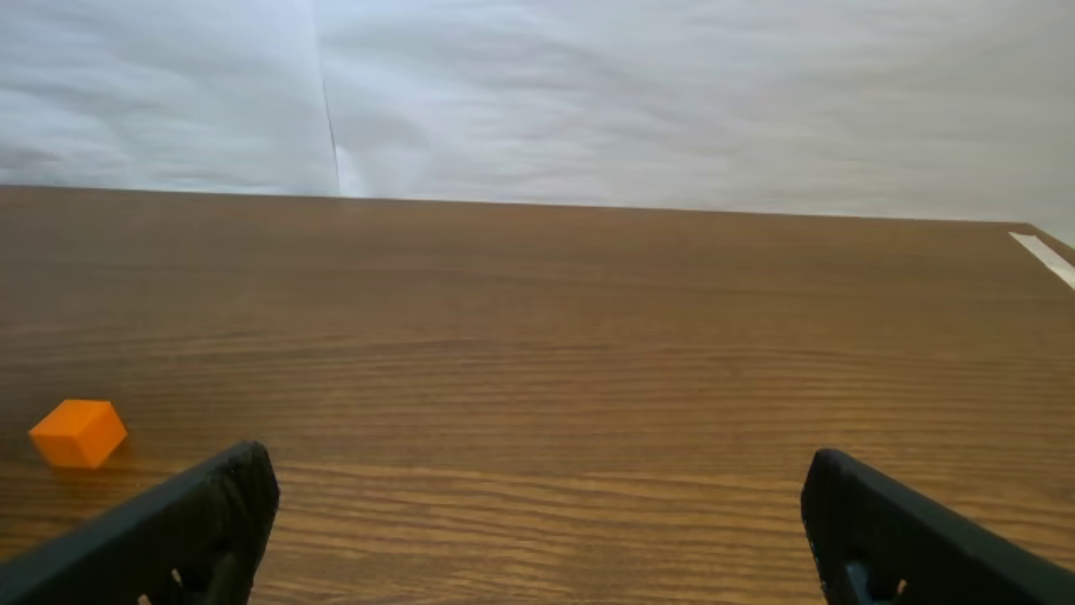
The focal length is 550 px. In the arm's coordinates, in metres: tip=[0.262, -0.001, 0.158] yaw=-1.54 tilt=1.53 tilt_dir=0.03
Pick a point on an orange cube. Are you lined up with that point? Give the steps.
Orange cube: pixel (76, 432)
Spot straight below the gripper: below the image
Gap right in the image ~ -0.246 m
Gap up in the image ~ 0.144 m
Image right, in the arm's axes = (cos(yaw), sin(yaw)) = (cos(-1.54), sin(-1.54)) = (0.031, -1.000)
Image up, in the arm's axes = (-sin(yaw), cos(yaw)) = (1.000, 0.031)
Move = gap right * image right + gap up * image up = -0.246 * (0.031, -1.000) + 0.144 * (1.000, 0.031) = (0.136, 0.250) m
Goal = tip + move = (0.262, -0.001) + (0.136, 0.250) = (0.398, 0.249) m
Length of the move = sqrt(0.136**2 + 0.250**2) = 0.285 m
Lined up (within 0.02 m)? 0.285 >= 0.02, so no
